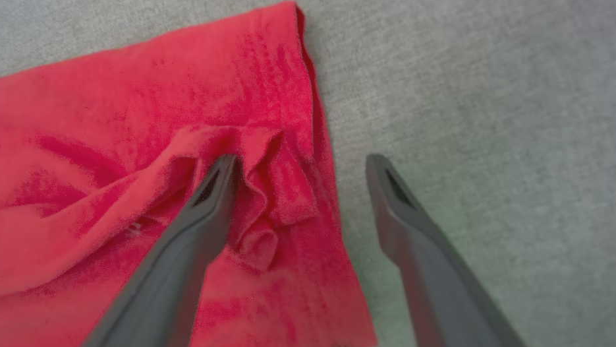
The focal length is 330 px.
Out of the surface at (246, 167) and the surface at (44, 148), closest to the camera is the surface at (246, 167).
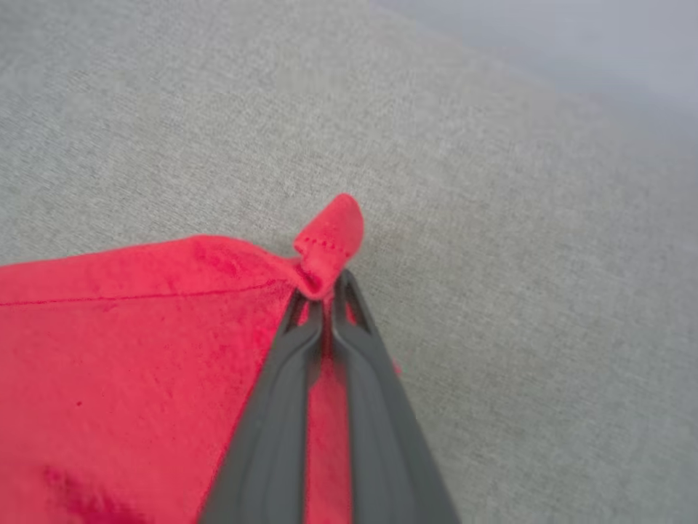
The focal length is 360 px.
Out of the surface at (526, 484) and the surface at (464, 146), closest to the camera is the surface at (526, 484).
